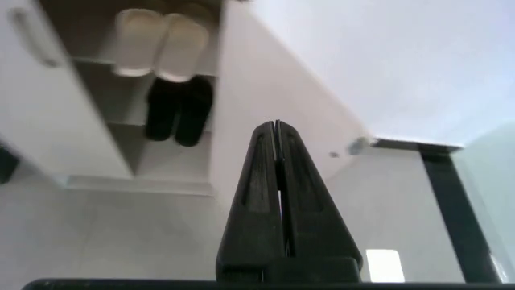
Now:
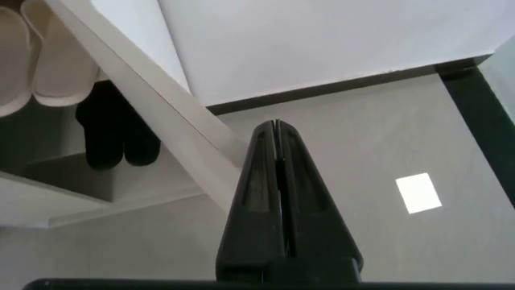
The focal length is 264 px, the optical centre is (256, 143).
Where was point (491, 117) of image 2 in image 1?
[455, 198]
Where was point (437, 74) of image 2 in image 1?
[418, 152]
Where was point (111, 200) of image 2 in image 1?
[135, 174]
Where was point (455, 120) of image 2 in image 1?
[426, 192]
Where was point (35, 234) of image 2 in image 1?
[50, 190]
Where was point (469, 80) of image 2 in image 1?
[443, 165]
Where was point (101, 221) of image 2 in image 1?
[113, 194]
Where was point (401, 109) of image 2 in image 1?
[385, 172]
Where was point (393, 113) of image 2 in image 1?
[378, 174]
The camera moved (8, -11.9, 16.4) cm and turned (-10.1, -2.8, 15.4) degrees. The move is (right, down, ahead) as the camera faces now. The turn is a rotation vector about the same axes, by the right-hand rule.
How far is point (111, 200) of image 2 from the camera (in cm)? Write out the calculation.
Same point in image 1: (135, 174)
Lens distortion: small
Without the rotation = (135, 174) rotated by (10.1, 2.8, -15.4) degrees = (158, 156)
Disparity in x = 158 - 111 = 47 px
Pixels from centre = 158 - 256 = -98 px
Depth = (focal length × move right - pixels from centre × move ahead) / disparity = (264 × 8 - (-98) × 16.4) / 47 = (2112 - (-1607.2)) / 47 = 3719.2 / 47 = 79.1 cm
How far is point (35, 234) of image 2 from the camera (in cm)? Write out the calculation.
Same point in image 1: (50, 190)
Lens distortion: small
Without the rotation = (50, 190) rotated by (10.1, 2.8, -15.4) degrees = (88, 190)
Disparity in x = 88 - 35 = 53 px
Pixels from centre = 88 - 256 = -168 px
Depth = (focal length × move right - pixels from centre × move ahead) / disparity = (264 × 8 - (-168) × 16.4) / 53 = (2112 - (-2755.2)) / 53 = 4867.2 / 53 = 91.8 cm
